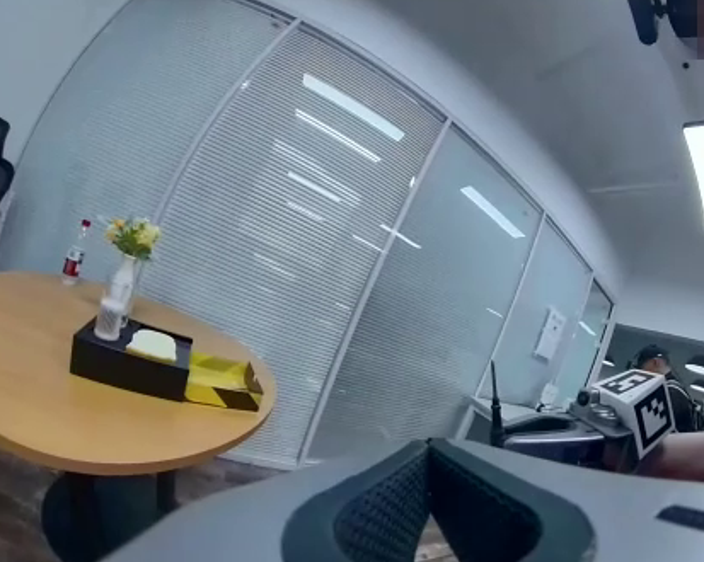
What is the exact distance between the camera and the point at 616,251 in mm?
2124

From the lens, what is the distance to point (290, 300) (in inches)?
52.21

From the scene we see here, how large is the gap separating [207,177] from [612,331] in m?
4.323

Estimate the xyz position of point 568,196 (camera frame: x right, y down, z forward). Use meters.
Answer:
(1.962, -0.867, 1.823)

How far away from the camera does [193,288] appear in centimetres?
121.3

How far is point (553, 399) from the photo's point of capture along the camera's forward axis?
5.967 feet

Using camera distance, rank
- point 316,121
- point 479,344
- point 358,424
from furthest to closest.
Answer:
point 479,344 > point 358,424 > point 316,121

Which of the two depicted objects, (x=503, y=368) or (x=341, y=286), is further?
(x=503, y=368)

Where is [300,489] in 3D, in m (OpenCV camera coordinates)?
(-0.019, 0.062, 0.065)

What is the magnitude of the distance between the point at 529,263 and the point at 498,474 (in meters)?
2.136

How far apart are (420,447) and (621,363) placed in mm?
4092

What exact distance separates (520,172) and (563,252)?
2.858 ft

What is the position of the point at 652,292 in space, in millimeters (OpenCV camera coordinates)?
(3752, 32, 1881)

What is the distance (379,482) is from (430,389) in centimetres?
170.0

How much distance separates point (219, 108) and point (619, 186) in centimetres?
323.8

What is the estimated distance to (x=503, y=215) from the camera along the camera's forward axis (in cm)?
163.1

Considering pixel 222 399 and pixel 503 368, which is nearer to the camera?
pixel 222 399

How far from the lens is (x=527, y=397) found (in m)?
1.821

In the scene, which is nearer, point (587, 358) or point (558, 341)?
point (558, 341)

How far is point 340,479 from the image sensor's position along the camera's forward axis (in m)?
0.072

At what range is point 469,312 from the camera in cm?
159.6

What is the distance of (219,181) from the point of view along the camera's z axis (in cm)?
121.3

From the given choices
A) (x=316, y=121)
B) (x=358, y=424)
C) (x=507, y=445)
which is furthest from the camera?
(x=358, y=424)
